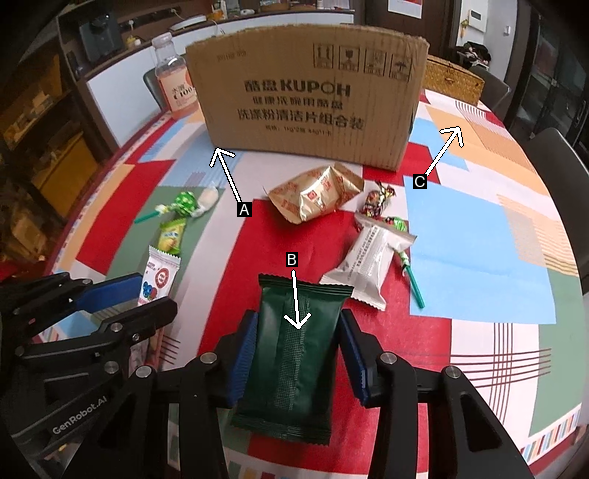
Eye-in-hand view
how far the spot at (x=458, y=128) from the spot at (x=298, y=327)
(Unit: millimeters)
448

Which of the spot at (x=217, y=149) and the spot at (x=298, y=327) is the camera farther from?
spot at (x=217, y=149)

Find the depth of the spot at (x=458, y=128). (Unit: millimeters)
297

